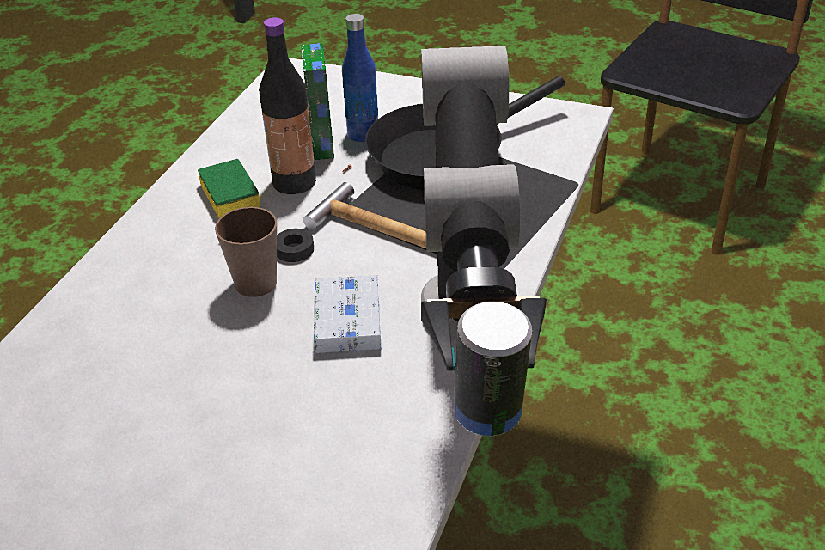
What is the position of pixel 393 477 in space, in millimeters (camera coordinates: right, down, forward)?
(-24, 252, 1253)

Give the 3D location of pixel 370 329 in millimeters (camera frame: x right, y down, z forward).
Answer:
(-59, 77, 1420)

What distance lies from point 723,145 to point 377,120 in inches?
72.57

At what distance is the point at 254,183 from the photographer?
5.760 ft

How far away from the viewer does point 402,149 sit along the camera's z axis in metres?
1.817

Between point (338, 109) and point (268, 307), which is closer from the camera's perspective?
point (268, 307)

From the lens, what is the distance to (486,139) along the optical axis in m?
1.112

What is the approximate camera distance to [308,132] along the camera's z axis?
5.499 ft

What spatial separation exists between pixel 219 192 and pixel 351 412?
528 mm

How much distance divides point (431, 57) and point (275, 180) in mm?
624

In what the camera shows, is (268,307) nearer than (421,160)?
Yes

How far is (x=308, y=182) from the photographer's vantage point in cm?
172.6

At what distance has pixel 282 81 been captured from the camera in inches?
62.97

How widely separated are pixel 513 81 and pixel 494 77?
8.457 feet

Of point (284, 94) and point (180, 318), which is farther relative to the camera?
point (284, 94)

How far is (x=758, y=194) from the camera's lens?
308.7cm

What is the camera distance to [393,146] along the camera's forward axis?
1.824 metres
